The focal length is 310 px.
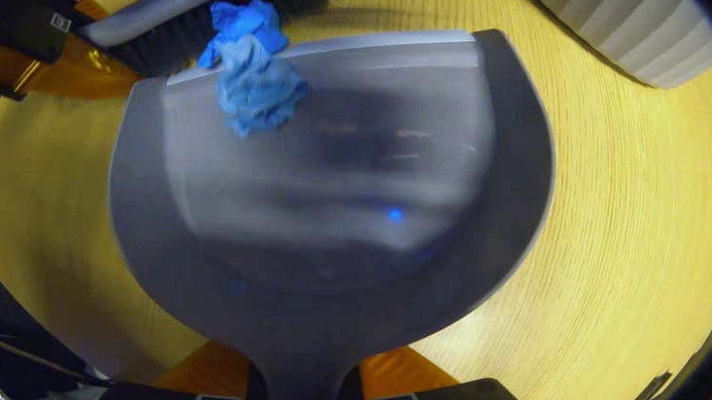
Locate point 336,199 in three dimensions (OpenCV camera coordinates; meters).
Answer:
(-0.009, 0.000, 0.146)

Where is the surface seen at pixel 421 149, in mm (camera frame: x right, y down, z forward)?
(32, -27, 144)

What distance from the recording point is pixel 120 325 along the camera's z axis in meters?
0.15

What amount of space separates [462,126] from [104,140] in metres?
0.23

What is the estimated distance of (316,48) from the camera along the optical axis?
0.13 m

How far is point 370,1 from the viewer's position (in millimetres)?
151

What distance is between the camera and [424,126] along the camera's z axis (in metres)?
0.14

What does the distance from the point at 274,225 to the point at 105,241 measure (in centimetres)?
12.5

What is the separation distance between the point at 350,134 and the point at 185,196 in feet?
0.31

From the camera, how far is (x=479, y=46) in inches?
5.21

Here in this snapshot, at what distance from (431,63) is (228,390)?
0.18m

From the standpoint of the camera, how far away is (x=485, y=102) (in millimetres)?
140

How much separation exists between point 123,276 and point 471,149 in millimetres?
222

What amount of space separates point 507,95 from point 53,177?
31.9 cm

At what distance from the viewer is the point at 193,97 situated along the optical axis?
0.14m

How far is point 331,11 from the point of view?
0.15m

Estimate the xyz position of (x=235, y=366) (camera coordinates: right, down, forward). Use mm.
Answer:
(-41, 72, 93)

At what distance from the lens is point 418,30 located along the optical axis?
14.7 centimetres

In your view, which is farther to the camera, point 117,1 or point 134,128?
point 117,1
